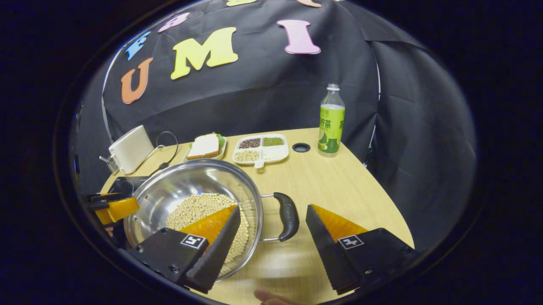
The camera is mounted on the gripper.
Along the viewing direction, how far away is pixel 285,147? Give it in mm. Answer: roughly 396 mm
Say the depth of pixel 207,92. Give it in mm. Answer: roughly 523 mm
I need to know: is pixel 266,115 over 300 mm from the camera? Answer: yep
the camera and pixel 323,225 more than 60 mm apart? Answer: yep
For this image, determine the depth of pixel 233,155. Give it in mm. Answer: roughly 413 mm
